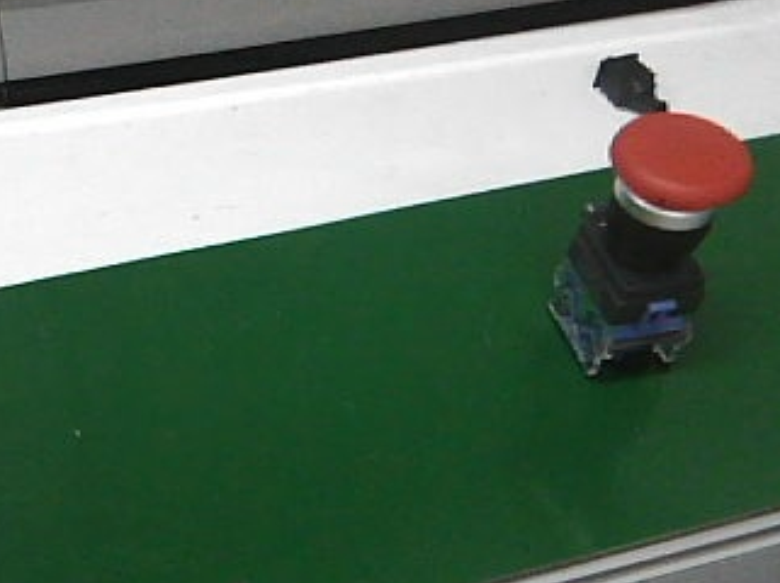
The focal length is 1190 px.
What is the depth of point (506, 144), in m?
0.551
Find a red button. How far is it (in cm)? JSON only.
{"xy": [681, 161], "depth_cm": 31.0}
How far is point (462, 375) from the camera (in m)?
0.370
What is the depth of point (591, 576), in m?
0.335
